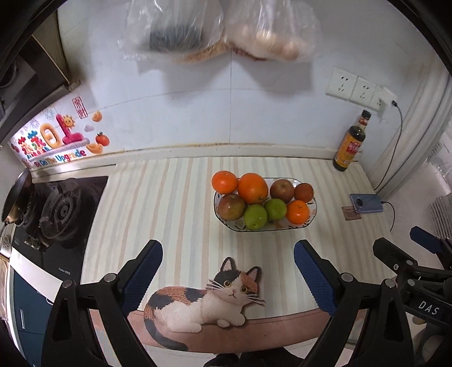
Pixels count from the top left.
- Before I do anything, I need to know how wide the green apple at pixel (275, 207) is. Roughly is fine.
- 49 mm
